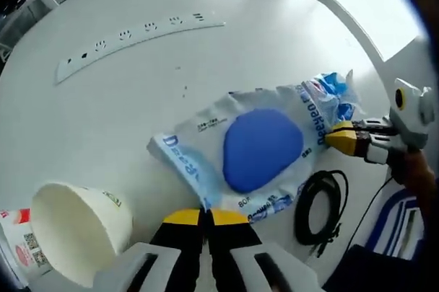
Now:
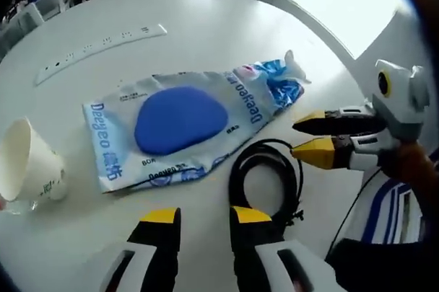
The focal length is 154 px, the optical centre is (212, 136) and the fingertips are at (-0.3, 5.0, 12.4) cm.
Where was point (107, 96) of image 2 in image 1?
[180, 124]
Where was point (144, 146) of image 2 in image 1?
[236, 183]
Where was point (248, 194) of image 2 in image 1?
[308, 218]
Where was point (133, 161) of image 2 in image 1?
[228, 204]
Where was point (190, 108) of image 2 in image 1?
[274, 135]
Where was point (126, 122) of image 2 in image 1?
[211, 157]
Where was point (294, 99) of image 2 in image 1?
[348, 118]
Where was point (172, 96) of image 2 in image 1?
[255, 122]
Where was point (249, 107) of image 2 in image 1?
[318, 129]
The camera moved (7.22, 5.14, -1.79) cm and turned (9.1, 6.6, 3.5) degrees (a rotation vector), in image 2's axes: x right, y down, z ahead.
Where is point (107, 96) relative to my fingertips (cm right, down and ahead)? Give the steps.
In image 1: (180, 124)
Lens distortion: too large to triangulate
Depth by eye ~ 15.1 cm
Right of the camera ~ -12.8 cm
Down from the camera ~ -4.9 cm
From the fingertips = (right, down, depth) - fingertips = (-12.8, -4.9, 15.1) - (-0.3, 5.0, 12.4) = (-12.5, -9.9, 2.7) cm
Is that point where the fingertips would close? no
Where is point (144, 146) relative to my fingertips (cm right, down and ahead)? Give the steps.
In image 1: (236, 183)
Lens distortion: small
Corrected for the turn = (236, 183) rotated by (-9.1, -6.6, -3.5) degrees = (223, 209)
Shift in x = 223 - 144 = 79 px
Pixels from centre = 223 - 212 = 11 px
Depth = (focal length * move right - pixels from centre * move ahead) / shift = (154 * 7.22 - 11 * (-1.79)) / 79 = (1111.88 - (-19.69)) / 79 = 1131.57 / 79 = 14.3 cm
Right of the camera ~ -6.7 cm
Down from the camera ~ 1.0 cm
From the fingertips = (right, down, depth) - fingertips = (-6.7, 1.0, 14.3) - (-0.3, 5.0, 12.4) = (-6.4, -4.0, 1.9) cm
Is that point where the fingertips would close? no
